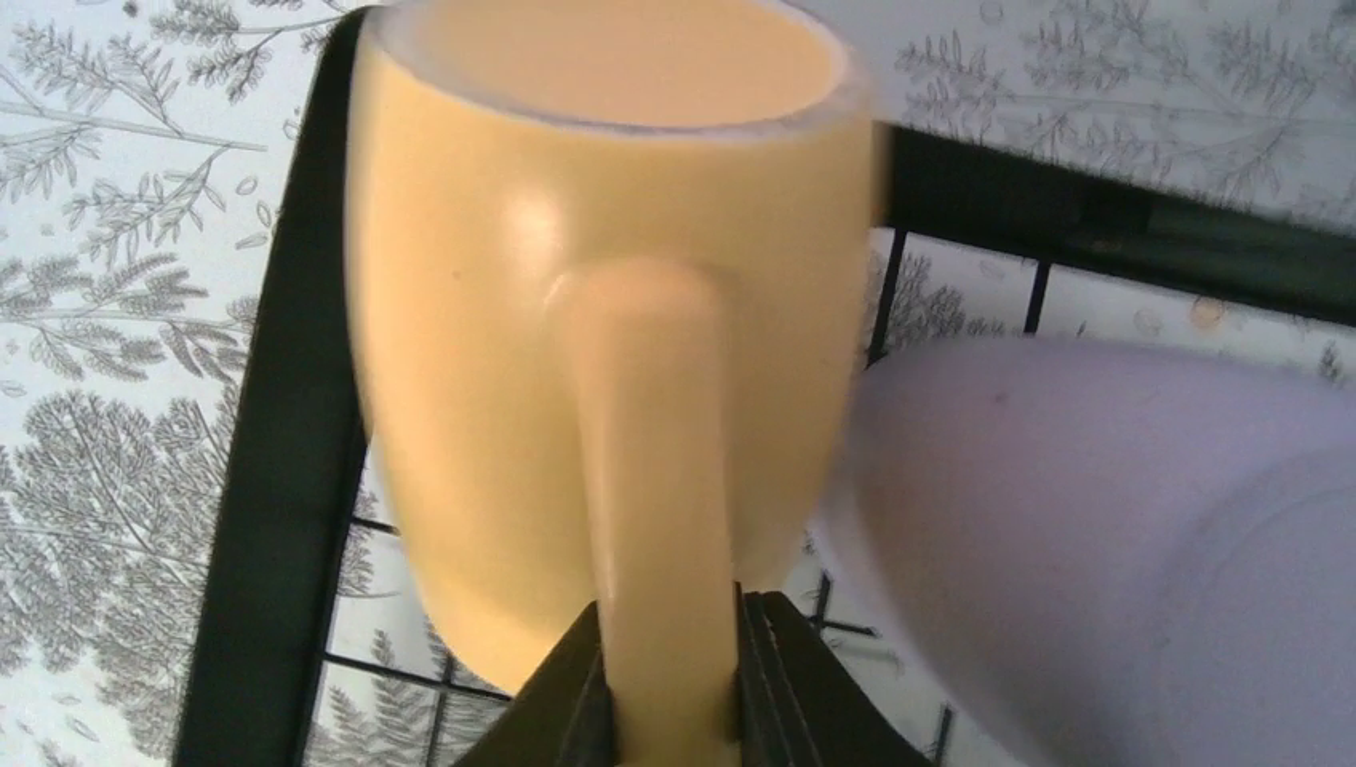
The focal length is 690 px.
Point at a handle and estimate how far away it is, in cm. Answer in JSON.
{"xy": [642, 304], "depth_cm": 7.2}
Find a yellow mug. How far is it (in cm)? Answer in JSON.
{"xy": [614, 147], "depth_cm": 7.4}
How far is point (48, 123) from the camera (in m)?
0.20
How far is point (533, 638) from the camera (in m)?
0.10
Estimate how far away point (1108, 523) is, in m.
0.07
